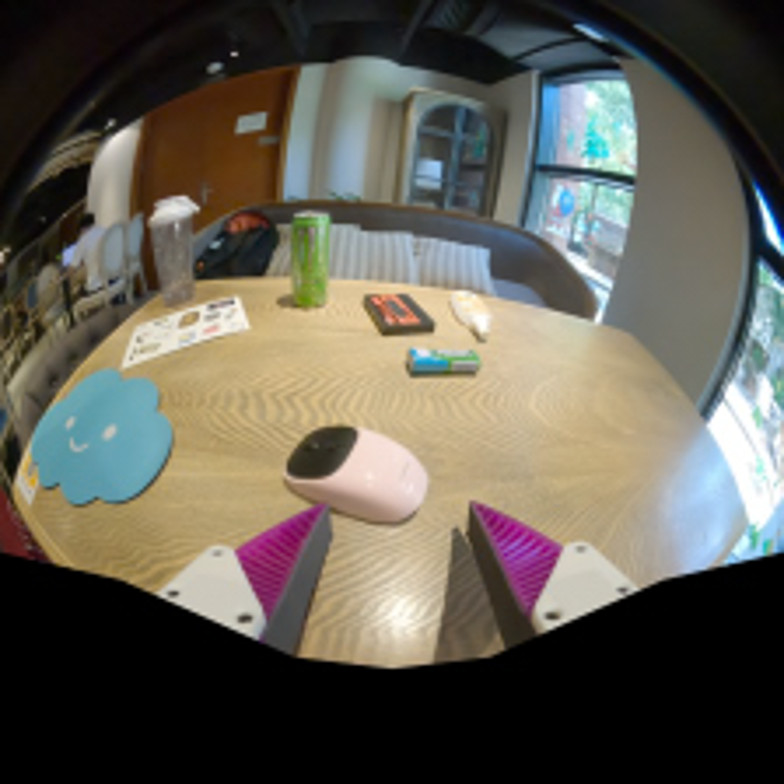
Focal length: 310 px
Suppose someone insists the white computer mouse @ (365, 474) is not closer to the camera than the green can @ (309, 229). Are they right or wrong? wrong
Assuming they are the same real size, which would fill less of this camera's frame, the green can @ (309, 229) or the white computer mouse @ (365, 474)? the green can
